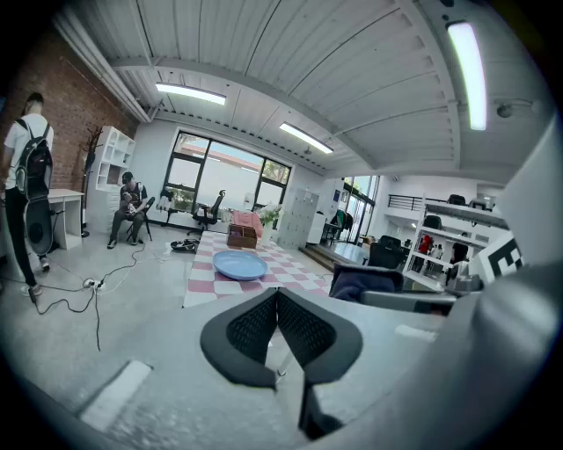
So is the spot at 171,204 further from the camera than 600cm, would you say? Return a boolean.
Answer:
False
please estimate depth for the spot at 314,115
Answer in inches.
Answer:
Approximately 73.4in
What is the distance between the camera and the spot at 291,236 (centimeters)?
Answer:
Approximately 396.6cm
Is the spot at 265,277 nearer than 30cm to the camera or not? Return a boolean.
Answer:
False
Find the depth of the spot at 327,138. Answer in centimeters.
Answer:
Approximately 260.2cm
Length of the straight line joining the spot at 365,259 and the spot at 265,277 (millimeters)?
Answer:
Approximately 2149mm
